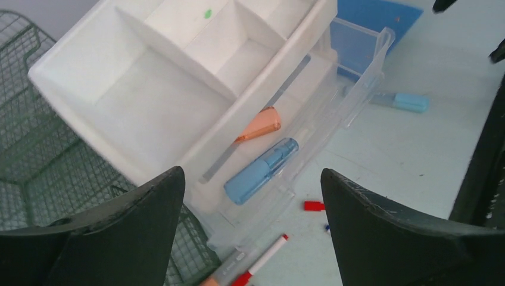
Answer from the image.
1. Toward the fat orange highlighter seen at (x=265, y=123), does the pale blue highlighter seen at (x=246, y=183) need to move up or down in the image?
Up.
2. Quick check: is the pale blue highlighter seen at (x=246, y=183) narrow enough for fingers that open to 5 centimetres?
Yes.
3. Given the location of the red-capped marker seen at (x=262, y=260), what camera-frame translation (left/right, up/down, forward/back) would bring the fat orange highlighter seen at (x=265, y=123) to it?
Left 0.1 centimetres, down 18.4 centimetres and forward 9.1 centimetres.
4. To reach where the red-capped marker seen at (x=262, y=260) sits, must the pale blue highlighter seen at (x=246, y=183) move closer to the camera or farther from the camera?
Farther.
